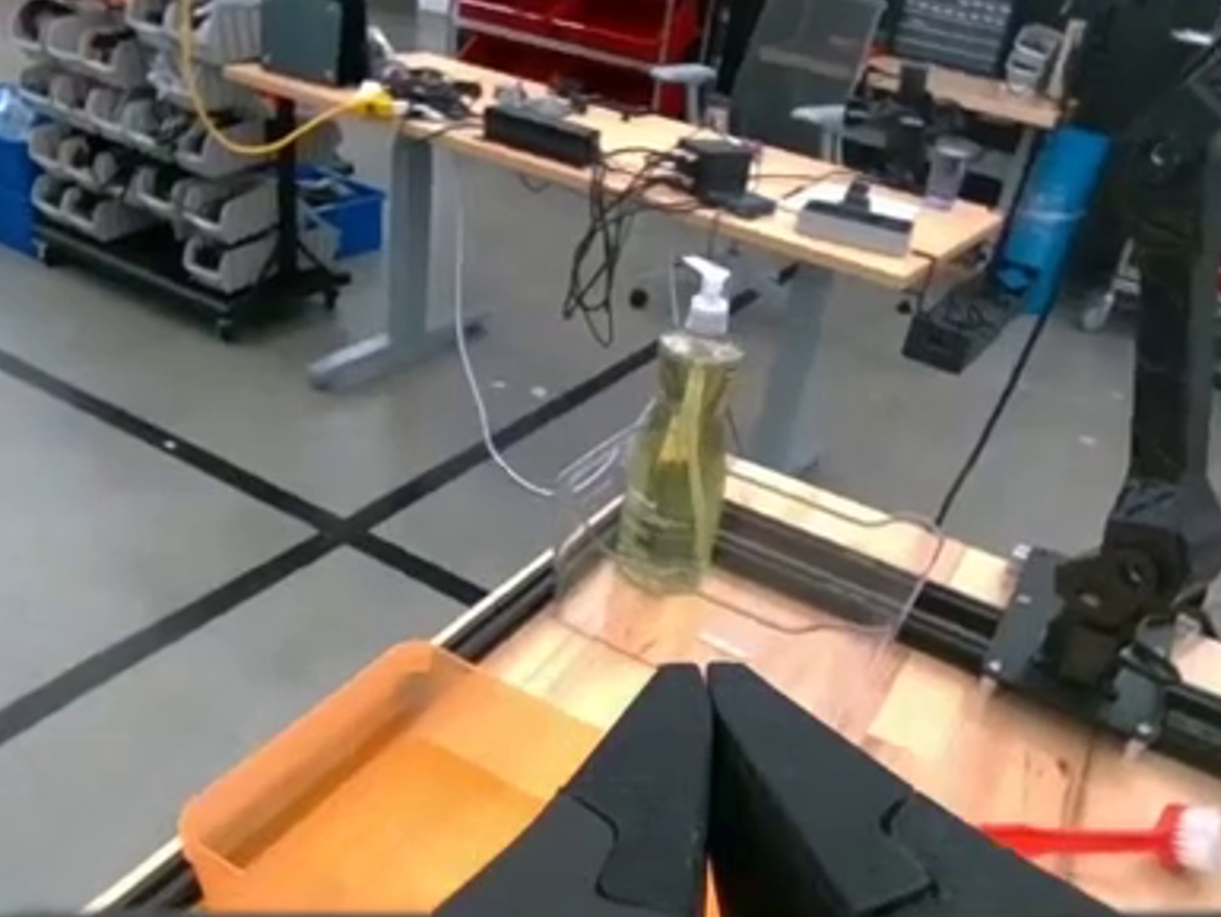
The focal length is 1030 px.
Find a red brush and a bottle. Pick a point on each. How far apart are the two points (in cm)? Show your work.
Red brush: at (1184, 842), depth ~ 62.0 cm
Bottle: at (667, 528), depth ~ 75.3 cm
Gap across the image ~ 36.3 cm
Depth gap = 75.3 - 62.0 = 13.3 cm
Distance = sqrt(gap across the image**2 + depth gap**2) = sqrt(36.3**2 + 13.3**2) = 38.7 cm
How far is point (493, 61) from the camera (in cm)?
514.9
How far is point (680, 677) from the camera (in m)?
0.101
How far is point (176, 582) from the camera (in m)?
2.064
